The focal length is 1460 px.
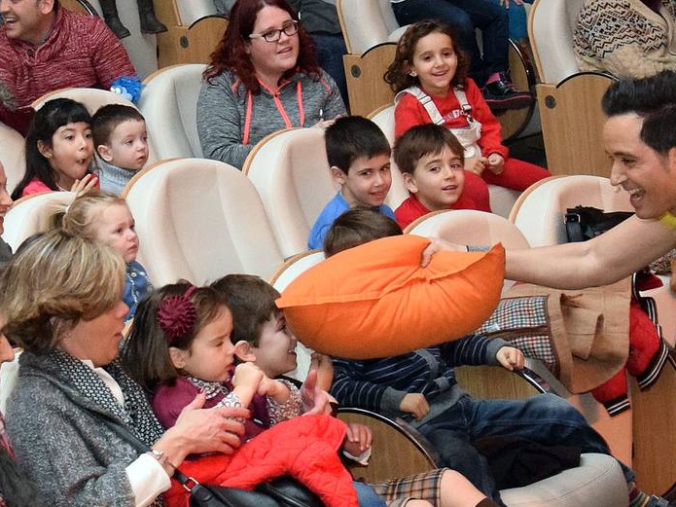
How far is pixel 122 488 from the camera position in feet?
7.73

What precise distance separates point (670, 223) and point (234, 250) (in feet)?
4.94

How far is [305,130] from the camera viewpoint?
14.3 feet

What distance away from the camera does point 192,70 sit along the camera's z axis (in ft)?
16.6

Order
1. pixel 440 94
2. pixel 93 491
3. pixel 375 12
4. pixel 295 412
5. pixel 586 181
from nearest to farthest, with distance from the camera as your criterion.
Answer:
pixel 93 491, pixel 295 412, pixel 586 181, pixel 440 94, pixel 375 12

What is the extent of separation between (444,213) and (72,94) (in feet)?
5.12

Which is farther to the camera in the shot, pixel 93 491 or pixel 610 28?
pixel 610 28

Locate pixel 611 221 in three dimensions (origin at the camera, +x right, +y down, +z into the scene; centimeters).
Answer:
(72, -8, 384)

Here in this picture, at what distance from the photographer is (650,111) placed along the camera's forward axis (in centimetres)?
256

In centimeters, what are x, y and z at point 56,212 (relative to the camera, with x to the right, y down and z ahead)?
(-70, -10, 363)

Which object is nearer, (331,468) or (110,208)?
(331,468)

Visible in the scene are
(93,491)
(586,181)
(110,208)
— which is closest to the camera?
(93,491)

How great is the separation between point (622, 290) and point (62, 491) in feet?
5.14

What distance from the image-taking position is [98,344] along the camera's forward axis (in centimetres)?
249

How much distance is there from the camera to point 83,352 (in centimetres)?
249

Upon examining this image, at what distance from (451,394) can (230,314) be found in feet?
2.51

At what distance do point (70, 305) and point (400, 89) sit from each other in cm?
270

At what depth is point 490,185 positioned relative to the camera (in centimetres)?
505

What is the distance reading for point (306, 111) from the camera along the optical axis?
16.0 feet

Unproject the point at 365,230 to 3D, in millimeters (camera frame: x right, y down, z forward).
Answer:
(61, -52, 3305)

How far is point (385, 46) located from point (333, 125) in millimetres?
1370

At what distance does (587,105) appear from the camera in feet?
17.7

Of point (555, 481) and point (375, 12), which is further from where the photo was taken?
point (375, 12)
